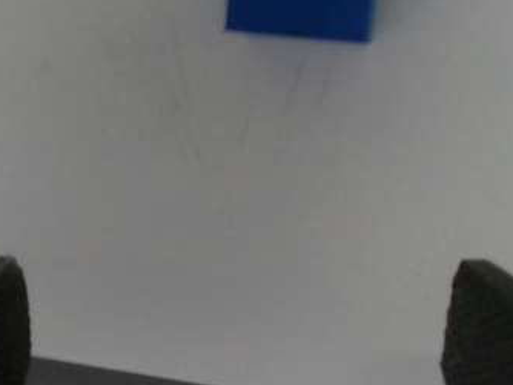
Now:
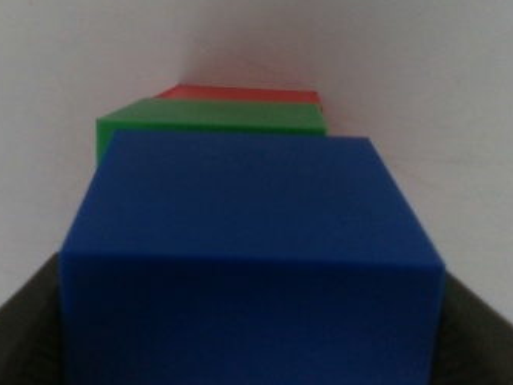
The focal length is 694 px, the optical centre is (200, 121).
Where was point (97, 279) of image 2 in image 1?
moved
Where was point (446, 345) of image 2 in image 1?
on the gripper
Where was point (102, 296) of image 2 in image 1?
moved
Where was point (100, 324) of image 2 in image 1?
moved
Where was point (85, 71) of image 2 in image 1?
out of view
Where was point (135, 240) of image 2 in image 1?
on the gripper
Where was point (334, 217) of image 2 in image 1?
on the gripper
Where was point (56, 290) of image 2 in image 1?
on the gripper
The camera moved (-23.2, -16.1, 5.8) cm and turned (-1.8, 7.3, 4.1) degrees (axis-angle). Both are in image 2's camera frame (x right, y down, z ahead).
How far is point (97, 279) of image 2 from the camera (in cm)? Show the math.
In image 1: it moved, so can't triangulate
Depth ≈ 9.5 cm
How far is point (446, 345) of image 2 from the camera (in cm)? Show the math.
In image 1: it moves with the camera, so can't triangulate
Depth ≈ 9.3 cm
